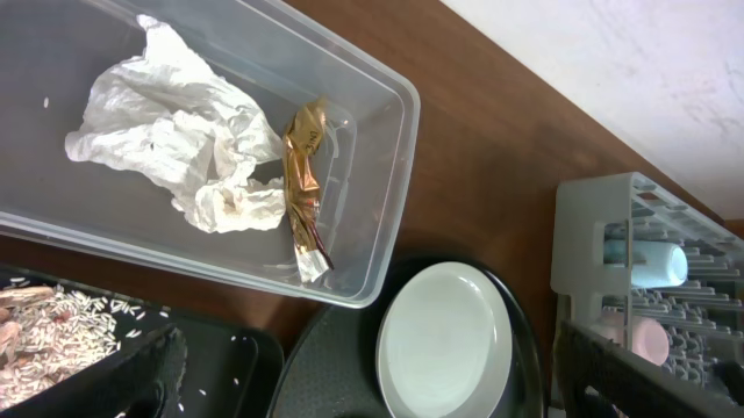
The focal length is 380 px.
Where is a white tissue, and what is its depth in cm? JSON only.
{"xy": [174, 132], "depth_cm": 26.5}
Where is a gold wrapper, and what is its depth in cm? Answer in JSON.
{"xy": [305, 185], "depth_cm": 32.7}
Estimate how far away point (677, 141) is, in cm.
67.3
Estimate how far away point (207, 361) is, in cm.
30.0
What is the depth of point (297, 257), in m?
0.326
